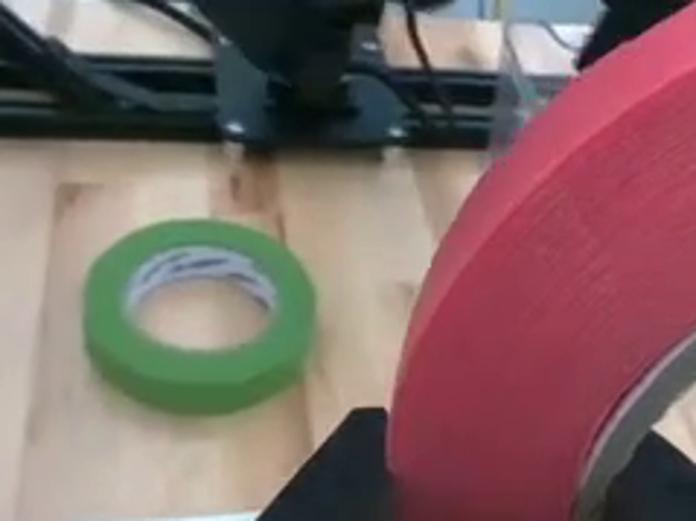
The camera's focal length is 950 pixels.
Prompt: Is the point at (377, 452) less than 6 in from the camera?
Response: Yes.

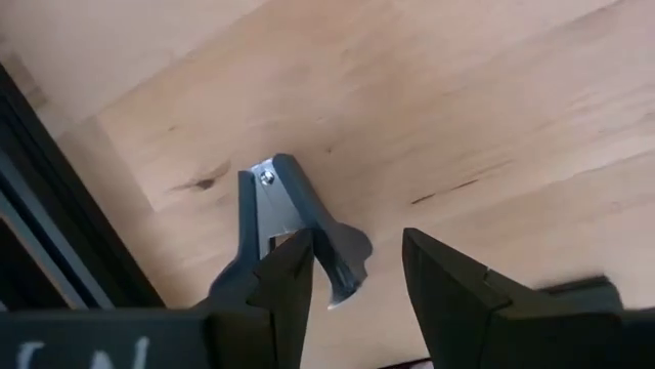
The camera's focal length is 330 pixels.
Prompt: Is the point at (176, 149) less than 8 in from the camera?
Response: Yes.

